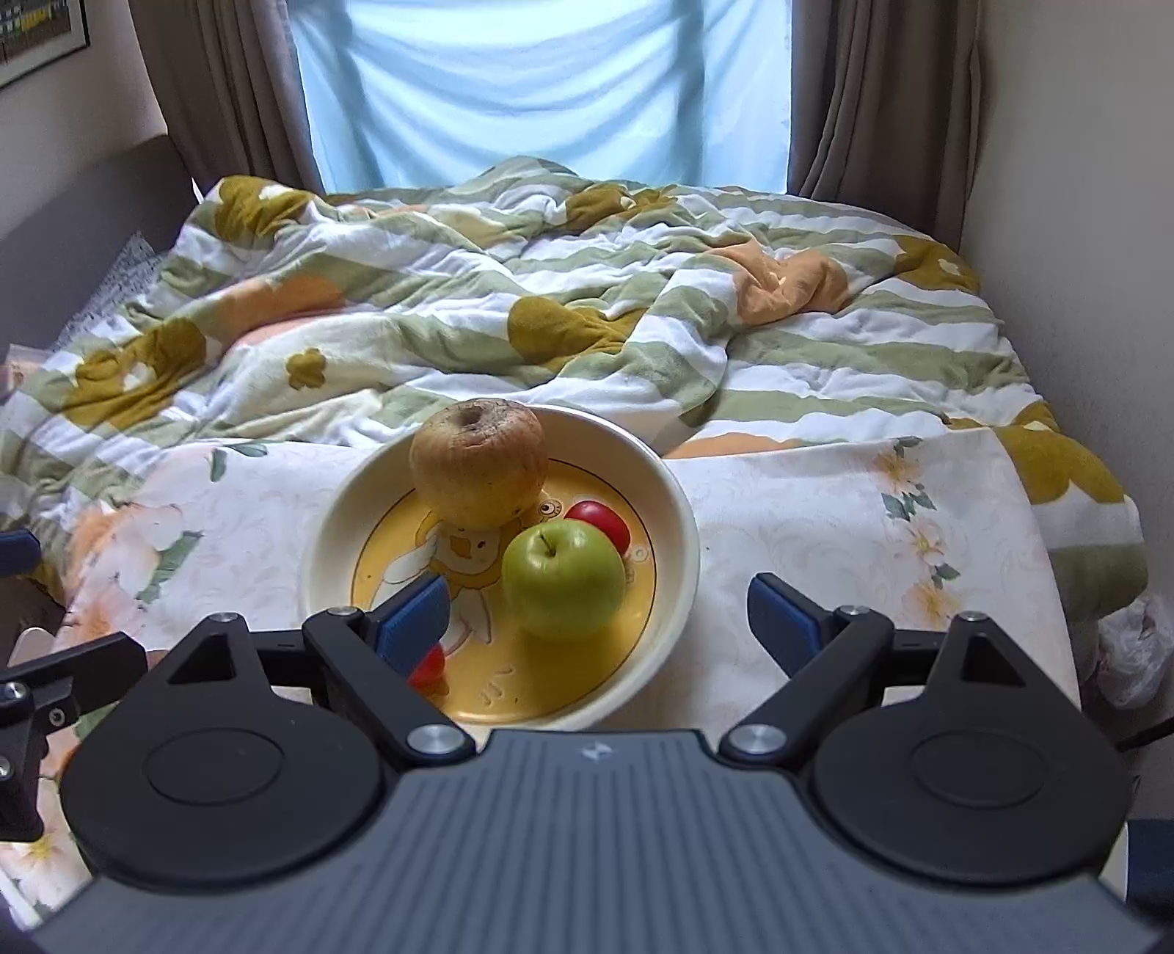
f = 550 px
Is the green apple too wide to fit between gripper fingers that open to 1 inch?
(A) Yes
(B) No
(A) Yes
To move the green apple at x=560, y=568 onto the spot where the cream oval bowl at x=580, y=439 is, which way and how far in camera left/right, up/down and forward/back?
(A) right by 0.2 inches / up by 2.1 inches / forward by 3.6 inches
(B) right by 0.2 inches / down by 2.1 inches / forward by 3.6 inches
(A) right by 0.2 inches / up by 2.1 inches / forward by 3.6 inches
